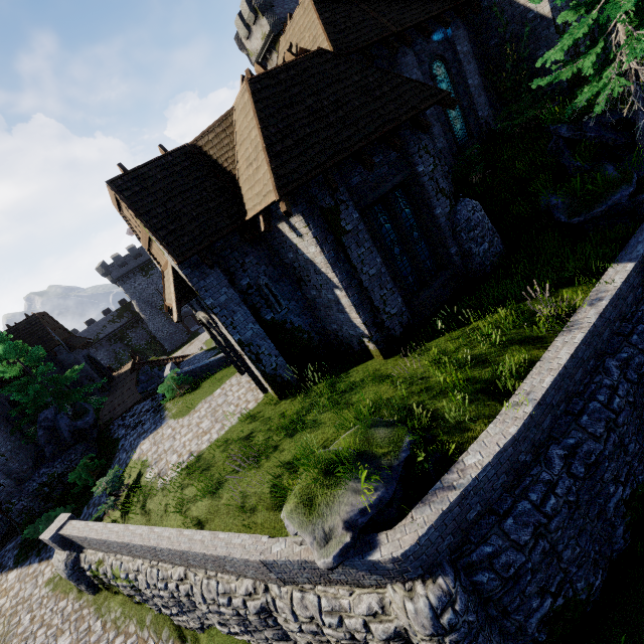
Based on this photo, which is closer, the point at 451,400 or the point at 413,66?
the point at 451,400

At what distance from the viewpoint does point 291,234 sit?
9.77 metres

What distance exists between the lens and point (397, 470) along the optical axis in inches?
258

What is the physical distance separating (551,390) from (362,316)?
5.02 meters

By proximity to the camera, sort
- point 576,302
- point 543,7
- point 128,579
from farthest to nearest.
point 543,7
point 128,579
point 576,302

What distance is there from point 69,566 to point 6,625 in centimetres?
443

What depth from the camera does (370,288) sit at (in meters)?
9.72

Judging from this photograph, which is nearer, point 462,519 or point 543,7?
point 462,519

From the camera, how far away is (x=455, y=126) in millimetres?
15445

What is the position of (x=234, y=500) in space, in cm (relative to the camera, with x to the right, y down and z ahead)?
(-240, 493, 888)

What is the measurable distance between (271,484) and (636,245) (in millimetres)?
11993

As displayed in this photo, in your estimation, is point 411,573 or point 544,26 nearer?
point 411,573

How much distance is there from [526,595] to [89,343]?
37300 mm

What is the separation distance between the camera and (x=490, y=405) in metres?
7.27

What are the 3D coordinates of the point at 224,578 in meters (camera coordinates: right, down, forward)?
(-2.48, 6.54, 8.22)

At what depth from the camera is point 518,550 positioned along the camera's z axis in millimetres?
5926

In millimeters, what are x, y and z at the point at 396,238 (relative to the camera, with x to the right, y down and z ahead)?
(2443, -2705, 10492)

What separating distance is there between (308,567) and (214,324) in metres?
7.98

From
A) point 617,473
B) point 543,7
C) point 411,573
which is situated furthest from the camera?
point 543,7

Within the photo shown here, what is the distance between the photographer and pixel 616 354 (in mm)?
7758

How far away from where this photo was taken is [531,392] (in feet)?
22.3

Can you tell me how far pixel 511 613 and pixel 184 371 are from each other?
60.8 feet

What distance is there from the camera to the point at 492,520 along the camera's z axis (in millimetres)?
6141
